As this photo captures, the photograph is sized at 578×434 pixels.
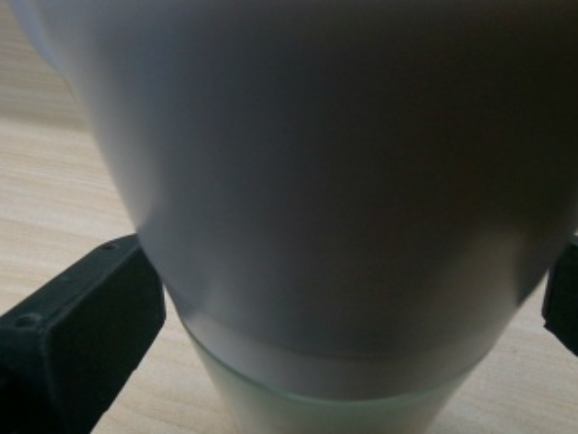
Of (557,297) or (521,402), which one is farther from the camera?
(521,402)

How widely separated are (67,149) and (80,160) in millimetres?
15

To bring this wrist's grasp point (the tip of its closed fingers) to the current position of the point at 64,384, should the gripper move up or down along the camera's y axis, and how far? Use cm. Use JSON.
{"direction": "down", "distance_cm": 1.9}

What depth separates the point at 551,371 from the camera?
13.5 centimetres

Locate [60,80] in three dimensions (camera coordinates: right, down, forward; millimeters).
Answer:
(-166, -100, 296)

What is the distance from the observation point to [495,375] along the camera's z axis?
0.14 metres

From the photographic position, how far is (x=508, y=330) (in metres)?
0.15

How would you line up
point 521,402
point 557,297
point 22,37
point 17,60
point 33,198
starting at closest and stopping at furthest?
1. point 557,297
2. point 521,402
3. point 33,198
4. point 17,60
5. point 22,37

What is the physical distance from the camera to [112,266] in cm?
7.4

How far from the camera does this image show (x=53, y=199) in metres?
0.21

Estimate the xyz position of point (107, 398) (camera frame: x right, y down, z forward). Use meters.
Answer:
(-0.032, 0.032, 0.072)

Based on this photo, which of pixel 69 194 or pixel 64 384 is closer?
pixel 64 384

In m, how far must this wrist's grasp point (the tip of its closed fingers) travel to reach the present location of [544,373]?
0.09

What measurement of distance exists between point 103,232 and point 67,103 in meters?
0.13

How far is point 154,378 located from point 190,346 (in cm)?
1.6

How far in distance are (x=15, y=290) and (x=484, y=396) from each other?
7.41 inches

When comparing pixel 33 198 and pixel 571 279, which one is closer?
pixel 571 279

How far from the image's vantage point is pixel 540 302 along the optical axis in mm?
154

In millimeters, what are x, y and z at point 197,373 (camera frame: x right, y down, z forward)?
(-32, 56, 142)

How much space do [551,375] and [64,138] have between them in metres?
0.28

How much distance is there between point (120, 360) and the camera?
0.248 feet

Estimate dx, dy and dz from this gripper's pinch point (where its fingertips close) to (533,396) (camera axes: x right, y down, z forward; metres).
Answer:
(0.068, 0.056, 0.018)

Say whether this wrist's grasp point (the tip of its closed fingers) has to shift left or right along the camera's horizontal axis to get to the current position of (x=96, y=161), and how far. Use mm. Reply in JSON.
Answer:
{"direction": "left", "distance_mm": 125}

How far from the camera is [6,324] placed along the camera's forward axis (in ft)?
0.19

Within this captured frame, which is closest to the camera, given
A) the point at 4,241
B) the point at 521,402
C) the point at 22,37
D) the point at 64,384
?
the point at 64,384

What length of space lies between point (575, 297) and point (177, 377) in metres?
0.12

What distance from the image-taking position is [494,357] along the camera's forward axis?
5.51 inches
